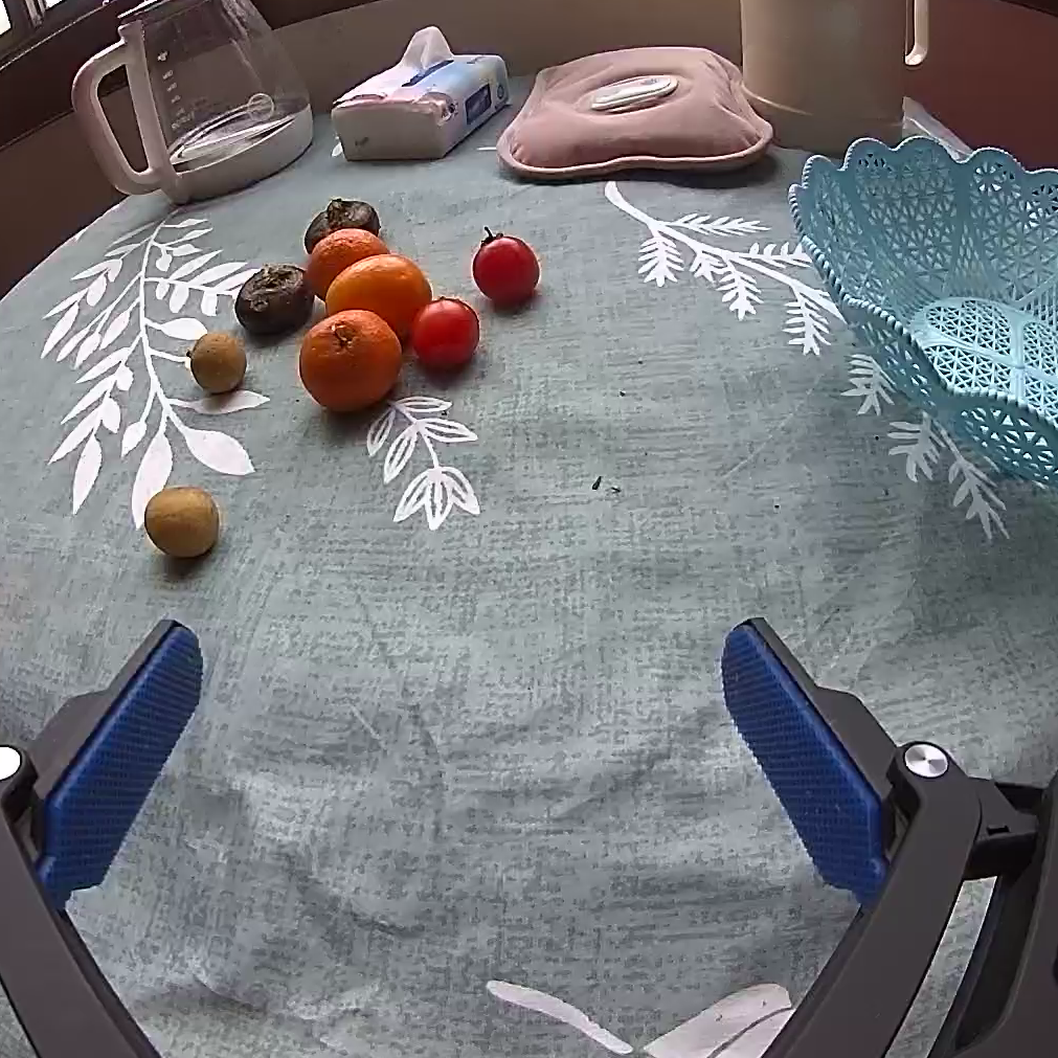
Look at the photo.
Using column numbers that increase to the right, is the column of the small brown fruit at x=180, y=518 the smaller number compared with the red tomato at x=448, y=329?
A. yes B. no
A
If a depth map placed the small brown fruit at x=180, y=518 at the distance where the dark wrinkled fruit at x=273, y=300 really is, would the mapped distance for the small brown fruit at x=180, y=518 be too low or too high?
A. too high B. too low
A
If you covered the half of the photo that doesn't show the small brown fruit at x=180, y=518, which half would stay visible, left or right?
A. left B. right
A
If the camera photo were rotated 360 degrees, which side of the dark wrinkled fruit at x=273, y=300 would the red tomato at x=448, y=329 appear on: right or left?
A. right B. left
A
